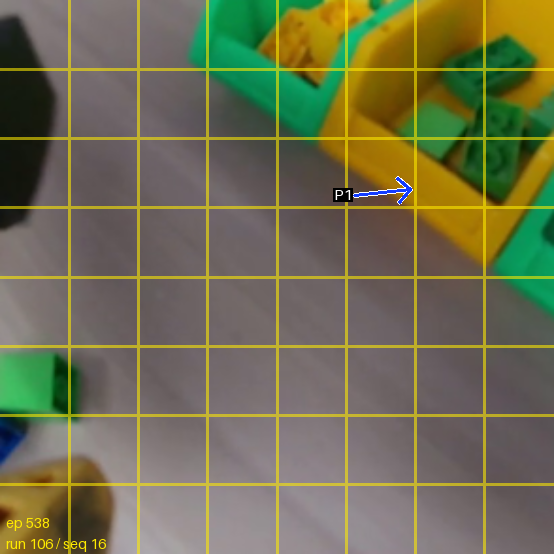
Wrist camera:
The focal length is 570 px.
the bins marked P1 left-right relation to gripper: right
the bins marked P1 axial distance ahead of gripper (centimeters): 21.5
